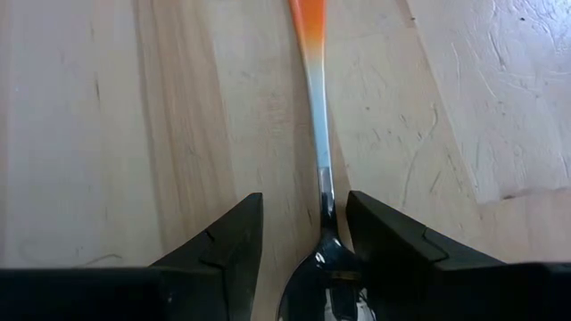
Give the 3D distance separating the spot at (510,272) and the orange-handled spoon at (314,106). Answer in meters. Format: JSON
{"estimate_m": 0.084}

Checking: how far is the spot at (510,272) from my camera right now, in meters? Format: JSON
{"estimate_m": 0.040}

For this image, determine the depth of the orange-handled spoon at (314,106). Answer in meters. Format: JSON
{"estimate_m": 0.113}

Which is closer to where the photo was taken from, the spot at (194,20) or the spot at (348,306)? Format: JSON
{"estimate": "spot at (348,306)"}

